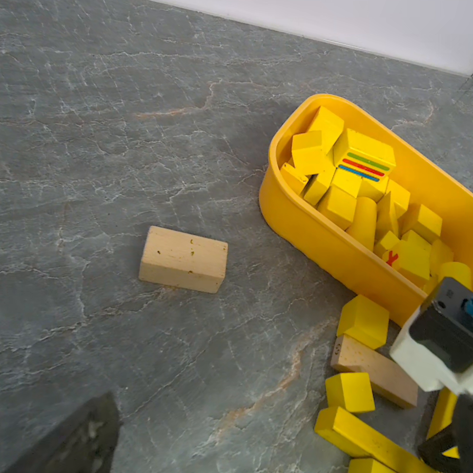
Query: Which thirds line would the yellow block seen at 348,387 have to cross the centre of the frame to reach: left or right?
Result: left
Query: If this photo were placed immediately to the left of another photo, would the yellow block seen at 348,387 be closer to the join than to this photo's outer edge?
Result: yes
Query: If the image were rotated by two quarter turns, would the yellow-orange oval plastic tub seen at 471,231 sit on the right or left?
Result: left
